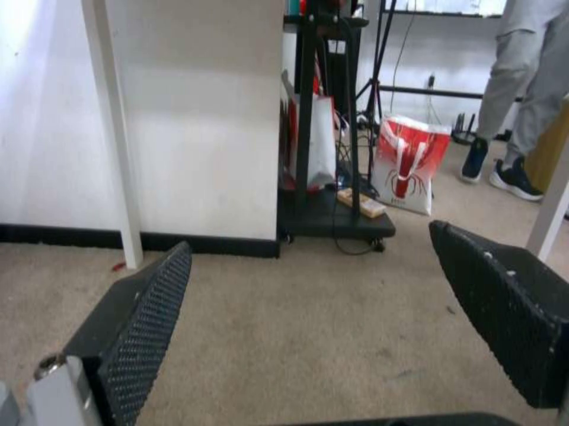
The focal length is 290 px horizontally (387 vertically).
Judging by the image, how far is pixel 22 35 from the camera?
739 mm

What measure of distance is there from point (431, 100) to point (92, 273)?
9.675ft

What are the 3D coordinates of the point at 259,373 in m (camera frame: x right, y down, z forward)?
(-0.053, 0.245, 0.608)

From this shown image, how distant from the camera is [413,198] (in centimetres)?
129.8

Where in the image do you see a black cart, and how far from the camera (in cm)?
(331, 213), 105.5 cm

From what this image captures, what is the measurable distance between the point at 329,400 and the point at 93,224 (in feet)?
2.681

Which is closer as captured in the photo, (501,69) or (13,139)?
(13,139)

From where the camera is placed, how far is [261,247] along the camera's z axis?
93.3 cm

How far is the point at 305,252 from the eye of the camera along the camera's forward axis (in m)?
0.983

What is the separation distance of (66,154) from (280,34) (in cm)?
67.7

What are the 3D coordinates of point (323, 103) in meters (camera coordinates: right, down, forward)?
(0.138, -0.312, 1.038)

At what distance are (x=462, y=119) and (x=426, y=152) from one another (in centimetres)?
197.0

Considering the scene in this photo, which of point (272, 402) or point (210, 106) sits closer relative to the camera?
point (272, 402)

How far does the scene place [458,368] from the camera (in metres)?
0.651

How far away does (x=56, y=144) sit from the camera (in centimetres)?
82.7

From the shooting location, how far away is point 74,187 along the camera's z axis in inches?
34.28

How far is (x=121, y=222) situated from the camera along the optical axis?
31.95 inches

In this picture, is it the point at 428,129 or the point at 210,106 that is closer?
the point at 210,106
